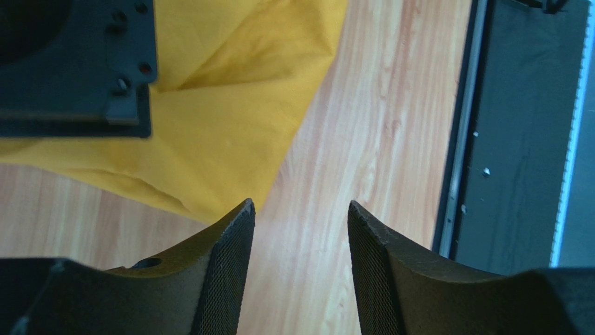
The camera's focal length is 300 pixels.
Relative to the hand, does the yellow cloth at (247, 49) fall on the left or right?
left

If the gripper moves 70 millimeters in the direction it points, is it still short of the yellow cloth at (247, 49), or not?
yes

